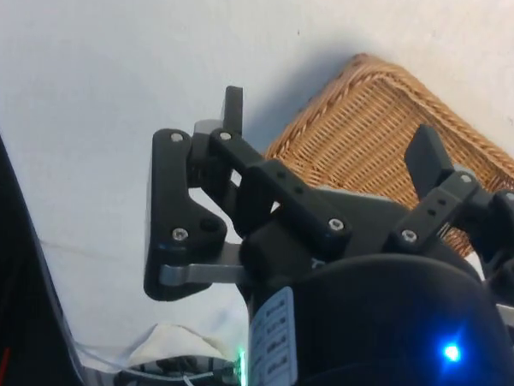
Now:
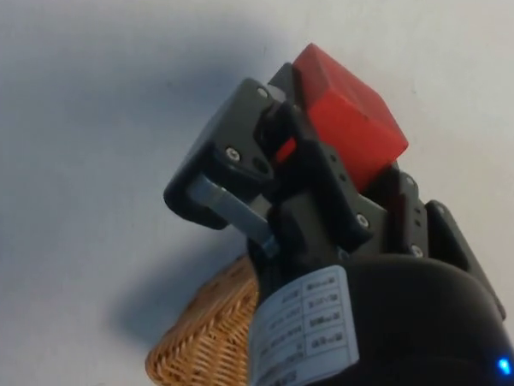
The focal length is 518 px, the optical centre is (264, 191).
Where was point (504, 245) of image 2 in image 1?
out of view
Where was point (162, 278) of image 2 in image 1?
[255, 119]
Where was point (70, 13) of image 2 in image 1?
out of view
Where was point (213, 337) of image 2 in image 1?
[300, 164]
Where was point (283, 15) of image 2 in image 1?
out of view
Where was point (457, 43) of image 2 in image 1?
out of view
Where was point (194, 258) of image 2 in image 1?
[276, 101]
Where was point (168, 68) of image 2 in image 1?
out of view
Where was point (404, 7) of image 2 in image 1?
out of view
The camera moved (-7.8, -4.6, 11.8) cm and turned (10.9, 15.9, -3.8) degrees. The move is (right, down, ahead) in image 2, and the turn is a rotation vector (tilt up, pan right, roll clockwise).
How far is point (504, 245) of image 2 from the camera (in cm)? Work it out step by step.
In image 1: out of view, so can't triangulate
Depth by eye ≈ 47.0 cm
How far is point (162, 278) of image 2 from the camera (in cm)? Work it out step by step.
In image 1: (255, 119)
Lens distortion: small
With the camera's turn undone = (255, 119) rotated by (-10.9, -15.9, 3.8) degrees = (109, 212)
Disparity in y = 212 - 278 = -66 px
Pixels from centre = 212 - 191 = 21 px
Depth = (focal length × move down - pixels from centre × move ahead) / disparity = (518 × (-4.6) - 21 × 11.8) / (-66) = (-2382.8 - 247.8) / (-66) = -2630.6 / (-66) = 39.9 cm
